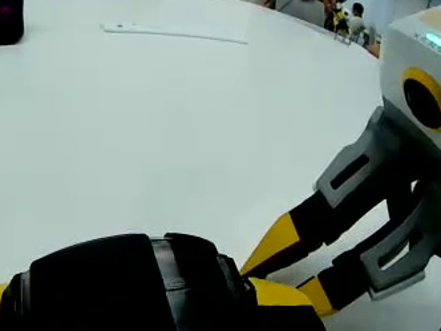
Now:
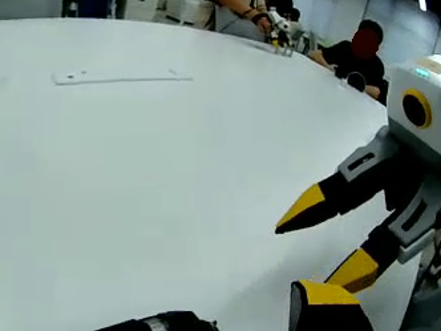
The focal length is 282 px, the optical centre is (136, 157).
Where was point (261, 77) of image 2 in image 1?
[317, 55]
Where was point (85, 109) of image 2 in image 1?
[130, 55]
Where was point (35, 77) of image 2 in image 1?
[83, 26]
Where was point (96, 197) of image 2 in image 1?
[127, 132]
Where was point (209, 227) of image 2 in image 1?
[247, 180]
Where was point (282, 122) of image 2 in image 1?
[335, 98]
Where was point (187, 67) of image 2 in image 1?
[242, 33]
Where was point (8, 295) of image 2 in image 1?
[9, 218]
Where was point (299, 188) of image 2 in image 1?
hidden
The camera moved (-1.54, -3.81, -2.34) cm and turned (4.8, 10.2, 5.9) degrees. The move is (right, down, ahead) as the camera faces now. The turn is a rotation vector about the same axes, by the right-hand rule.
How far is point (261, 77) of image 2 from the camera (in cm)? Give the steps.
In image 1: (317, 55)
Lens distortion: too large to triangulate
Depth: about 79.4 cm
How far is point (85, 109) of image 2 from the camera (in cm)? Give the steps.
In image 1: (130, 55)
Lens distortion: too large to triangulate
Depth: about 42.0 cm
